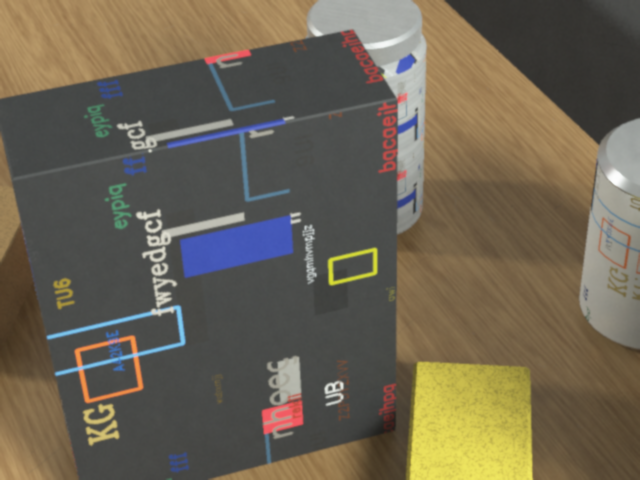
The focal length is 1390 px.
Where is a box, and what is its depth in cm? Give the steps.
Location: (215, 256)
Edges: (38, 302), (396, 231)
Size in the image = sqrt((396 - 38)^2 + (302 - 231)^2) = 365 px
True size ≈ 16.2 cm
Distance from the camera = focal length * true size / size in the image = 1390 * 16.2 / 365 = 61.7 cm
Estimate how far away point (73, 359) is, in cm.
61.7
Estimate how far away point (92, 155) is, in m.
0.558
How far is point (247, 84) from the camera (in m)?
0.593
